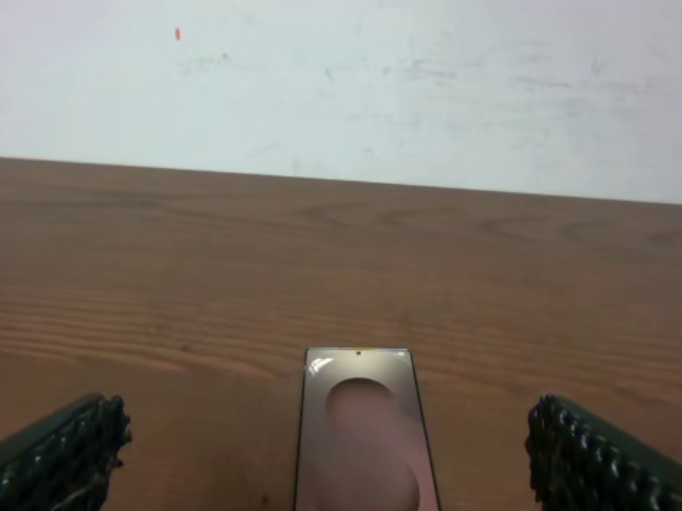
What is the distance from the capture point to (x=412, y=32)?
0.525m

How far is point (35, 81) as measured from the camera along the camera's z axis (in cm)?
56.2

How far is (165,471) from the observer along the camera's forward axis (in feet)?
0.831

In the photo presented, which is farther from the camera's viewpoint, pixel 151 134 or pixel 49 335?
pixel 151 134

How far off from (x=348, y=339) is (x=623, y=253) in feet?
1.055

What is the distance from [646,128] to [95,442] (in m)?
0.676

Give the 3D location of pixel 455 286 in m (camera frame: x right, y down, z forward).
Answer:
(0.101, 0.027, 0.416)

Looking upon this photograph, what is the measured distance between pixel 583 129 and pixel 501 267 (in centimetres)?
25.9

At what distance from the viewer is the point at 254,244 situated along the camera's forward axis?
0.457 meters

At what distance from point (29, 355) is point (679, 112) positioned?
0.715 metres

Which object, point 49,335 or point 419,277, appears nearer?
point 49,335

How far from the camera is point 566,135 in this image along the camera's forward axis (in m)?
0.586

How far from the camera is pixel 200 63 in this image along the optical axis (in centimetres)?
55.0

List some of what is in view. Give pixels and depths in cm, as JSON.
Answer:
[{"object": "pale wall", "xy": [341, 83], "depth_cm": 55.7}, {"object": "phone", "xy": [361, 442], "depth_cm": 27.8}]

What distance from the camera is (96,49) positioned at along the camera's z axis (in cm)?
54.1

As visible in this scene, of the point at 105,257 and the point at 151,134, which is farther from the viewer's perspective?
the point at 151,134

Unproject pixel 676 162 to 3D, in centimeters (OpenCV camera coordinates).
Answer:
(42.9, -11.8, 60.3)

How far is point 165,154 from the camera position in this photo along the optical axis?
0.610 metres
